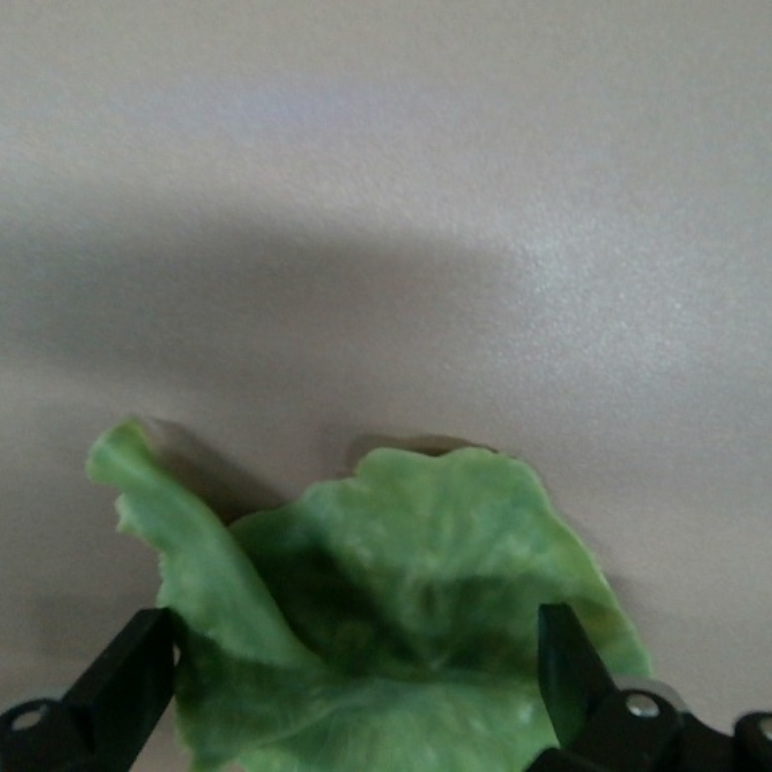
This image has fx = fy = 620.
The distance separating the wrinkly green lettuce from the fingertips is 3 cm.
